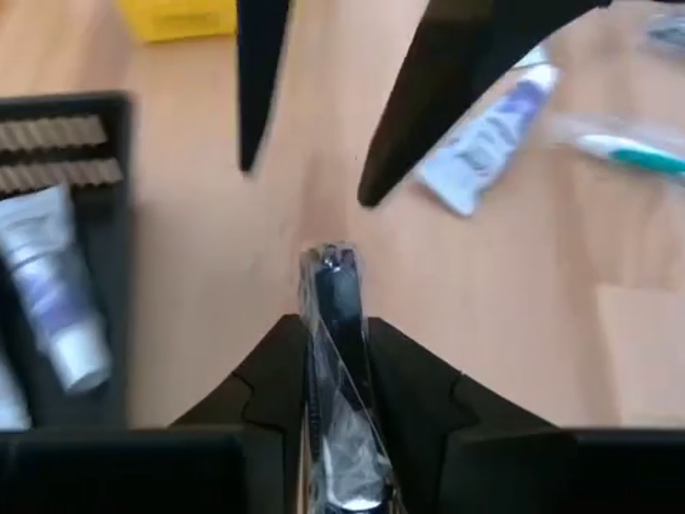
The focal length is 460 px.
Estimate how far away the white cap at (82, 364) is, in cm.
17.2
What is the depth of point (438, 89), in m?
0.109
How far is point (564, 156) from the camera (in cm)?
24.6
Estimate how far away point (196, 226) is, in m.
0.223
